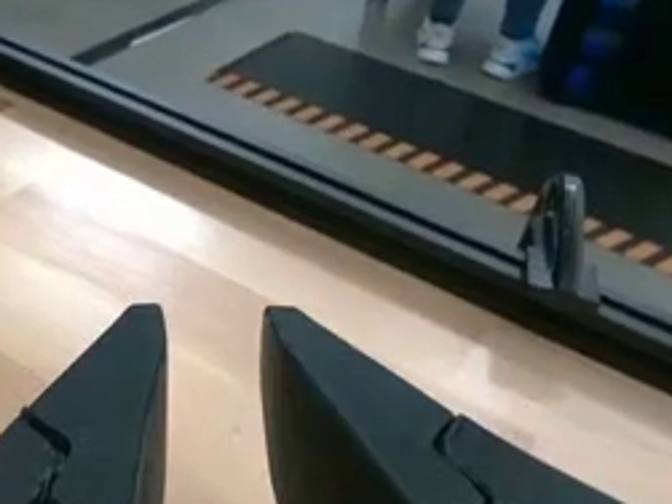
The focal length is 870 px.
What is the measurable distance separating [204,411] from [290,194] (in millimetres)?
135

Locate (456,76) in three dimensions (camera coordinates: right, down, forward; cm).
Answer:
(33.1, -50.2, 258.4)

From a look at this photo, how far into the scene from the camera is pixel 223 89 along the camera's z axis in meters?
2.25

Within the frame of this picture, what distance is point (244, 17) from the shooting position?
8.702 feet

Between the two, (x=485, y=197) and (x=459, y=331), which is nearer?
(x=459, y=331)

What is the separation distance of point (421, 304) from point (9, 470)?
11.94 inches

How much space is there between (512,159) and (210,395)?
2.03m

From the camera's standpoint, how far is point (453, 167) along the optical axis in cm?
216.2

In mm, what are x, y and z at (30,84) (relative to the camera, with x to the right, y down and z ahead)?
(-154, -85, 420)

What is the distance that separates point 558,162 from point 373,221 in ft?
6.48

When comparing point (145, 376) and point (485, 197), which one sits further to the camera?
point (485, 197)

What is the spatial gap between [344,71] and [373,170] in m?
0.52

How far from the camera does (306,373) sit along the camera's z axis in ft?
0.29

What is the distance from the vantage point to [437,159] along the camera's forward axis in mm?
2171

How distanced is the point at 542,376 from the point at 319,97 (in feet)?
6.65

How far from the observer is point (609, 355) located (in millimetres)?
353

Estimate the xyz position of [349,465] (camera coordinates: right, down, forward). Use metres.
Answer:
(0.001, 0.019, 0.080)

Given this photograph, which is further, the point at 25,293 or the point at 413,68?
the point at 413,68

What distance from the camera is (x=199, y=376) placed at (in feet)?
0.97

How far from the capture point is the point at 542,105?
2.54 metres

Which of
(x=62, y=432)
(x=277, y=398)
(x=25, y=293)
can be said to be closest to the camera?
(x=62, y=432)

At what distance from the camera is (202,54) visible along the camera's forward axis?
2.38 metres

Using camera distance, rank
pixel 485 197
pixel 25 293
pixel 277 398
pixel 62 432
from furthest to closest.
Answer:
1. pixel 485 197
2. pixel 25 293
3. pixel 277 398
4. pixel 62 432
